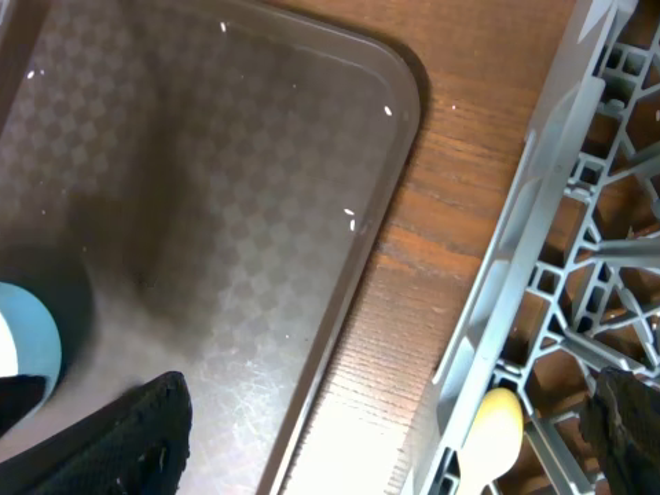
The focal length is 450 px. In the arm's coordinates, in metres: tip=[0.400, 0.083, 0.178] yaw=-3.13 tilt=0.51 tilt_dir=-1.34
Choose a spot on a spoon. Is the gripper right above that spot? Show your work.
Spoon: at (488, 453)
Going straight down, the gripper lands at: (420, 322)
Offset right in the picture ≈ 0.038 m
Offset up in the picture ≈ -0.066 m
Picture right, in the arm's axes = (cos(yaw), sin(yaw)) = (cos(-3.13), sin(-3.13)) = (-1.000, -0.012)
Picture up, in the arm's axes = (-sin(yaw), cos(yaw)) = (0.012, -1.000)
Move = offset right × picture right + offset up × picture up = 0.038 × (-1.000, -0.012) + (-0.066) × (0.012, -1.000) = (-0.039, 0.066) m
New position = tip + move = (0.400, 0.083) + (-0.039, 0.066) = (0.361, 0.149) m
Distance to move = √((-0.039)² + 0.066²) = 0.077 m
Lined up (within 0.02 m)? 0.077 ≥ 0.02, so no
